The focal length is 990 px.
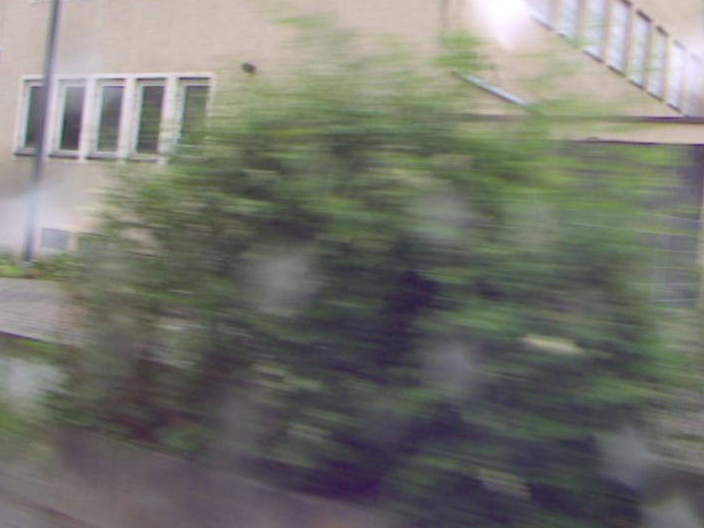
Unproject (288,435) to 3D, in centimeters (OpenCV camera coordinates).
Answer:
(-25, 67, 410)

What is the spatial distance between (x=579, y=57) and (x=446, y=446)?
5.16 ft

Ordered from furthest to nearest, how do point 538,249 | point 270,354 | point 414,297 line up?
point 270,354
point 414,297
point 538,249

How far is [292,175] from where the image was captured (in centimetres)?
384

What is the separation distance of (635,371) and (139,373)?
237 centimetres

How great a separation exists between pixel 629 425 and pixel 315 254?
1465 millimetres

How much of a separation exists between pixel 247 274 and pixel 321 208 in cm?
49

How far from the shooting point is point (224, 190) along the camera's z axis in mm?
4318

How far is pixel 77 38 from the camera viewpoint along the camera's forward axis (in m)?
22.6

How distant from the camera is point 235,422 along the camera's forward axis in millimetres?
4328

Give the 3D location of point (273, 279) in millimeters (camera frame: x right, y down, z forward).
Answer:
(-301, 64, 4101)

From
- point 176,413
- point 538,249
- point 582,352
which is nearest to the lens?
point 582,352

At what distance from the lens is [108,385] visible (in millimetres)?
4791

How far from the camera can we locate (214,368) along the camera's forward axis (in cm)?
467

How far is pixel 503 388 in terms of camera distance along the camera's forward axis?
3334 mm

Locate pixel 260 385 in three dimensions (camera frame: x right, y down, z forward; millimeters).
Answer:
(-362, 484, 4161)

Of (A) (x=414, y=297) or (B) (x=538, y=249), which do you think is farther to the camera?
(A) (x=414, y=297)

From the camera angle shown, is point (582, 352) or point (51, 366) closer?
point (582, 352)

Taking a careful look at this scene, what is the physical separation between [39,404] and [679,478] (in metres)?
4.08

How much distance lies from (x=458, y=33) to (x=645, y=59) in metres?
1.19

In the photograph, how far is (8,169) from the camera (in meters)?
23.7

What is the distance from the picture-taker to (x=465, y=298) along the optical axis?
11.3 feet

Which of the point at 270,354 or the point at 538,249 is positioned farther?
the point at 270,354
